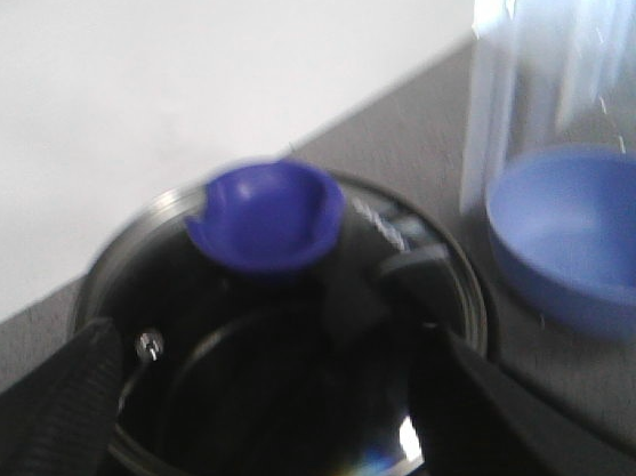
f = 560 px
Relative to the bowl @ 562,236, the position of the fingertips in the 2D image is lower.
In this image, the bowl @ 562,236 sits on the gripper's right.
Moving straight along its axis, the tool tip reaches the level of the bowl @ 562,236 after 29 cm.
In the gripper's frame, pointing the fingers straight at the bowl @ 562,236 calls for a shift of 22 cm right and 10 cm down.
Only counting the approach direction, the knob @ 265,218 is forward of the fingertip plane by 10 cm.
